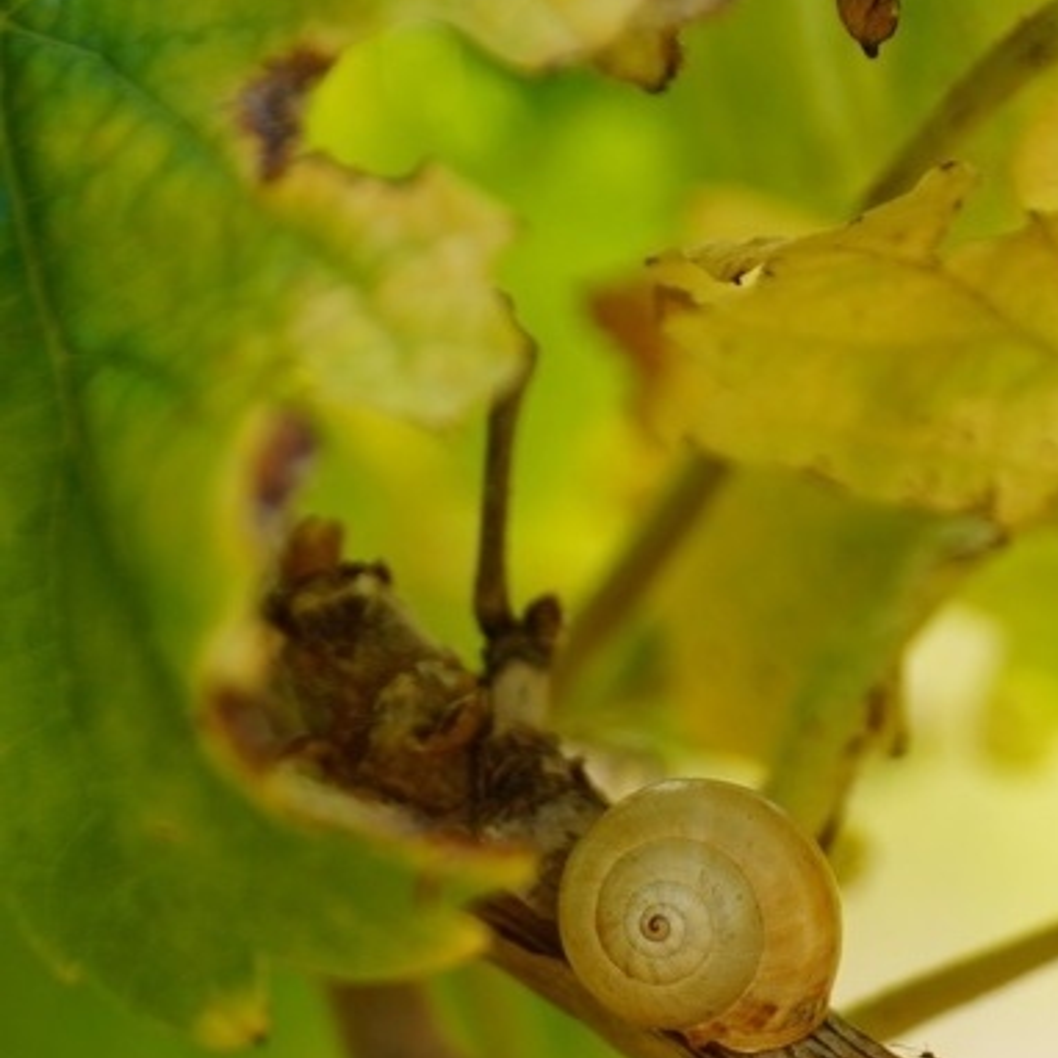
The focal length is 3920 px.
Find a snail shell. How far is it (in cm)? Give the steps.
Location: (702, 915)
Edges: (583, 837), (826, 998)
Size in pixels = √((826 - 583)² + (998 - 837)²) = 291 px
Physical size ≈ 1.2 cm
Distance from the camera = focal length · physical size / size in pixels = 3920 · 1.2 / 291 = 16.2 cm
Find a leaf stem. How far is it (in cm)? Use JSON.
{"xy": [1056, 937], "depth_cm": 20.2}
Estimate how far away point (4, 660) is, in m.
0.171
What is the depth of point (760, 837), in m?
0.165
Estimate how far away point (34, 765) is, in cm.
17.1
